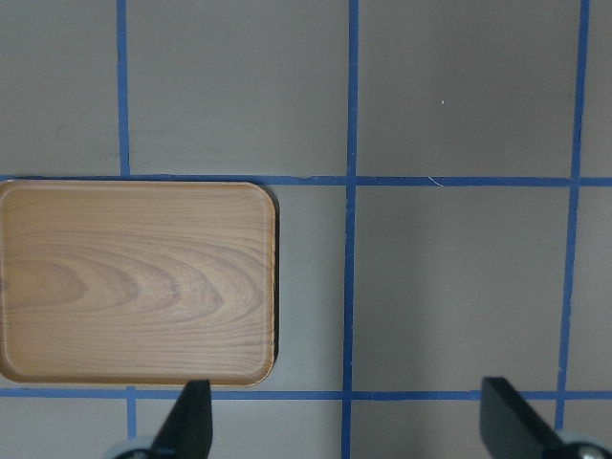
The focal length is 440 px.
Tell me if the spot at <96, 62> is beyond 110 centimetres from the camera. Nope.
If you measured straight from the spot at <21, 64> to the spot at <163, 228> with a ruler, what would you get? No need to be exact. Close to 23 centimetres.
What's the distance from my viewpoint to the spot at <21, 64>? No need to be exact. I'd estimate 47 centimetres.
